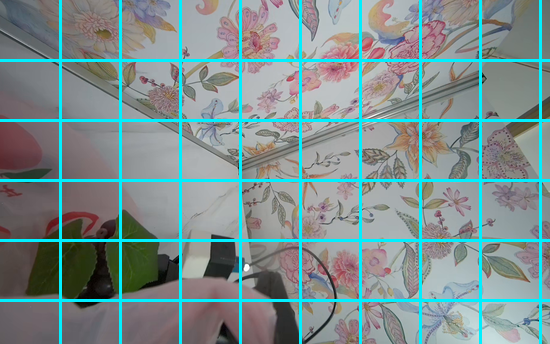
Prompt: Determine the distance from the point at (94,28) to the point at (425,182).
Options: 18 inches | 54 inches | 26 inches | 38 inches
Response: 38 inches

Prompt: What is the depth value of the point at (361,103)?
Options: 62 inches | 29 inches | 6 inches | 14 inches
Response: 29 inches

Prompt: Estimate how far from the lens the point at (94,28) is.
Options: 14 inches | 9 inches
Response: 14 inches

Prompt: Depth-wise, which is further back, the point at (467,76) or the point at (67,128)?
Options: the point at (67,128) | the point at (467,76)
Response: the point at (467,76)

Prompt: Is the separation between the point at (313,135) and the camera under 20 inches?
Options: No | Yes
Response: No

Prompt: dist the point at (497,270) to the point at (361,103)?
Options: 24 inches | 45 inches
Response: 24 inches

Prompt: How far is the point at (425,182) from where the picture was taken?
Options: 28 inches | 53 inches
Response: 28 inches

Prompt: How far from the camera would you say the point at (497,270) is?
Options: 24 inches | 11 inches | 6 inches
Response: 24 inches

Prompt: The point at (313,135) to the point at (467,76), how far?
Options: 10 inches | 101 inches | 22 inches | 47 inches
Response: 22 inches

